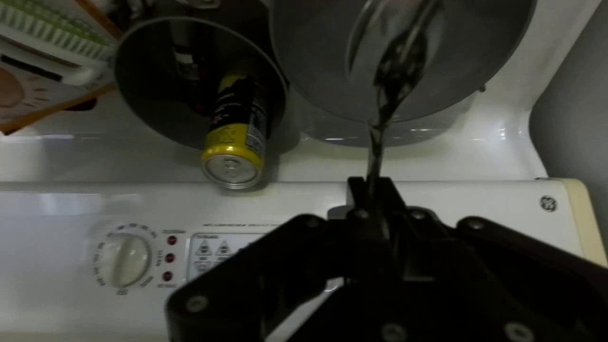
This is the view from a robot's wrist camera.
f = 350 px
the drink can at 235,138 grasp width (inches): 2.1
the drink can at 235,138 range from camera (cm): 31.5
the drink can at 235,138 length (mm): 124
